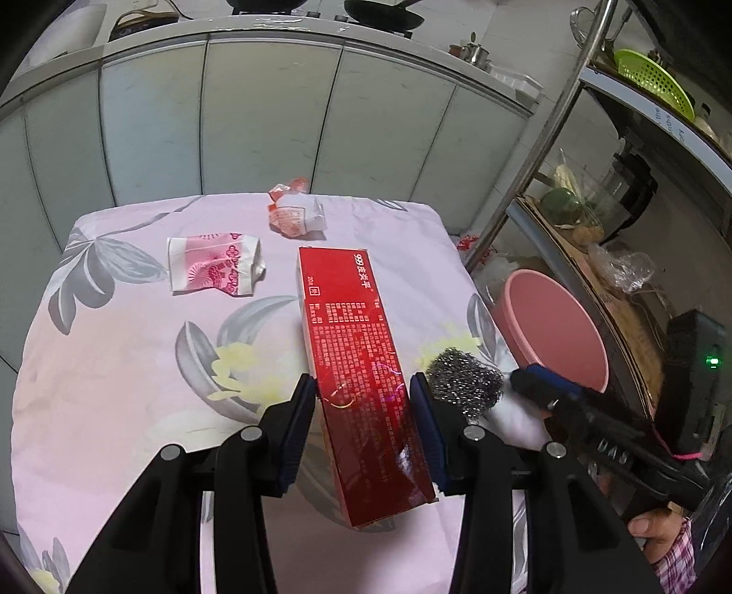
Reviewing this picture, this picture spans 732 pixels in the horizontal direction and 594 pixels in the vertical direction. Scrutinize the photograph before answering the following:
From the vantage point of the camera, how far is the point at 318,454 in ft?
0.575

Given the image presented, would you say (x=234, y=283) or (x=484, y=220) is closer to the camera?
(x=234, y=283)

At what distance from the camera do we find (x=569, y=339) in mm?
389

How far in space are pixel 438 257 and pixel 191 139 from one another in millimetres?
846

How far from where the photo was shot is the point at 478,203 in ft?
3.696

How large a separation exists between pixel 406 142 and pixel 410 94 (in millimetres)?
181

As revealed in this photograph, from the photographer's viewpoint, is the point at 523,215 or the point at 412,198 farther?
the point at 412,198

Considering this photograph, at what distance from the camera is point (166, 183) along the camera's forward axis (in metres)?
0.722

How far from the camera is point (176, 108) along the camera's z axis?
53.4 cm

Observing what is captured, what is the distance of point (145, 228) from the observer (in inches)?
9.39

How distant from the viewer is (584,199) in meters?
0.441

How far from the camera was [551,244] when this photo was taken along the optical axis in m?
0.460

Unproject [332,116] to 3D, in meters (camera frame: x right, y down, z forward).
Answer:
(-0.098, -0.602, 0.720)

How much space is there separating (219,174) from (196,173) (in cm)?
8.4

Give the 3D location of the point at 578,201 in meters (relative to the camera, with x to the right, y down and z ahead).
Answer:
(0.451, -0.230, 0.433)

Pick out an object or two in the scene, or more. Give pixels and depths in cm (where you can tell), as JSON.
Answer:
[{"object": "metal rack", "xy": [558, 253], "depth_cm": 44.9}, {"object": "crumpled red-and-white wrapper", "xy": [295, 213], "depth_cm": 27.1}, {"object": "scrubber", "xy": [464, 382], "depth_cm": 20.1}, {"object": "red carton", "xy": [361, 365], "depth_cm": 12.0}, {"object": "flattened pink-and-white paper cup", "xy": [213, 267], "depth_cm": 21.8}, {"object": "counter", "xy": [114, 411]}]

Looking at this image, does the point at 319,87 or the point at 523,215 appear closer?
the point at 523,215

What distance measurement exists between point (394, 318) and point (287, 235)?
0.485 ft
